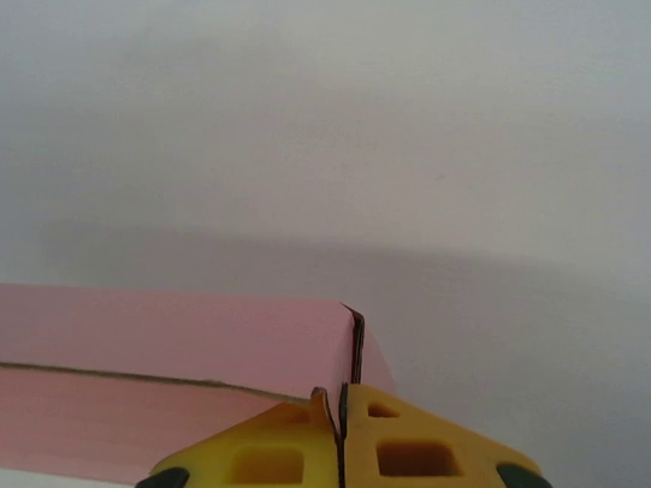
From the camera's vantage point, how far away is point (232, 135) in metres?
0.256

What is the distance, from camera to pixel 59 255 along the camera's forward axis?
9.58 inches

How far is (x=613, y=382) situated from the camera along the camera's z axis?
17.0cm

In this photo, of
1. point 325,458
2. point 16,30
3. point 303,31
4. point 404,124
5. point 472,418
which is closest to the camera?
point 325,458

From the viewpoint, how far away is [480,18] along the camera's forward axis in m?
0.259

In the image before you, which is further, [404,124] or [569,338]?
[404,124]

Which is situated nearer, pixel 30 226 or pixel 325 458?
pixel 325 458

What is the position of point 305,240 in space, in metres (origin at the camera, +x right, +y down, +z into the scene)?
(-0.009, -0.001, 0.220)

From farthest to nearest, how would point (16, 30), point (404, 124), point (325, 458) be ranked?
point (16, 30), point (404, 124), point (325, 458)

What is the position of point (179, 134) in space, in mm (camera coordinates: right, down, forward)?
(-81, -62, 263)

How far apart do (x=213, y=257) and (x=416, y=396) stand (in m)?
0.112

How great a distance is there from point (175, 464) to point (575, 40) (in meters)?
0.270

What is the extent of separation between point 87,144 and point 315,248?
15.6cm

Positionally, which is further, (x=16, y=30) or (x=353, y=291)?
(x=16, y=30)

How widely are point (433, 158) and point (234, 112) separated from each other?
4.51 inches

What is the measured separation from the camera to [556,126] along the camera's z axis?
0.221 metres

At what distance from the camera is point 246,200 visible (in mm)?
236

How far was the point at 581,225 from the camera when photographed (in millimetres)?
198

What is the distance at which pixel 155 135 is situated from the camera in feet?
0.875

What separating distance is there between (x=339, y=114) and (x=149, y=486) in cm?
21.4

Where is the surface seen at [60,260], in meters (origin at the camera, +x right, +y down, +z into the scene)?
(-0.135, 0.008, 0.242)

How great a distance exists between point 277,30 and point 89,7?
0.149 meters

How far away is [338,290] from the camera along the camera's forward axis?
8.13 inches
